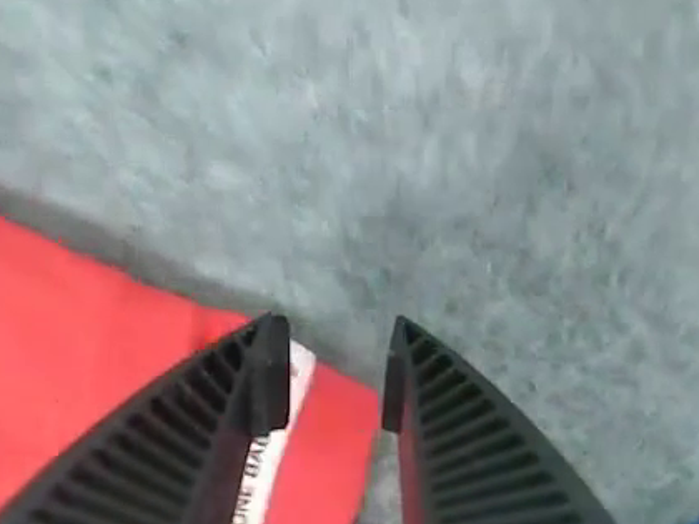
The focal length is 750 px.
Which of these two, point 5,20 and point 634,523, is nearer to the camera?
point 5,20

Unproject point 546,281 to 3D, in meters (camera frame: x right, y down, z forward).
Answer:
(0.049, 0.005, 0.189)

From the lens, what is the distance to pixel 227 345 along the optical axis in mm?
124

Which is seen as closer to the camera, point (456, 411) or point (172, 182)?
point (456, 411)

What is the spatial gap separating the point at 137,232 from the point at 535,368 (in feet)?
0.334

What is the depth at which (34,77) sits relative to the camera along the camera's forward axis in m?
0.159

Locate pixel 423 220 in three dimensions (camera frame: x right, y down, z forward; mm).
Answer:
(18, -10, 181)

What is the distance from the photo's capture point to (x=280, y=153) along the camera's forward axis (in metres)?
0.172

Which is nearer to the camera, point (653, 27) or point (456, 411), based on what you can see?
point (456, 411)

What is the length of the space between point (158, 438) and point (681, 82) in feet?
0.513

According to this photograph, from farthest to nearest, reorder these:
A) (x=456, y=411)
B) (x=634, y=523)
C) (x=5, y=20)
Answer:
1. (x=634, y=523)
2. (x=5, y=20)
3. (x=456, y=411)

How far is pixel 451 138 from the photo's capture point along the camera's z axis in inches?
7.09

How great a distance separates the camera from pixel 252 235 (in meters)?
0.173

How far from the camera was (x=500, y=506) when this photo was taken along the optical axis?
0.299ft

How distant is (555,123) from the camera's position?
0.185 metres

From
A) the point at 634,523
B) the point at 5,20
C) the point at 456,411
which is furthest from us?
the point at 634,523

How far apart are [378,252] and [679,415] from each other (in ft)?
0.296

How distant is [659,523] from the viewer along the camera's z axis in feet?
0.664

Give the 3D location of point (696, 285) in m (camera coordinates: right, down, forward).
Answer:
(0.088, 0.006, 0.198)

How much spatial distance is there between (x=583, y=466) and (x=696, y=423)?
0.107ft

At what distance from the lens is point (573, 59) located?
184 mm

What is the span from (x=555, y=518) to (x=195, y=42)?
0.123 metres
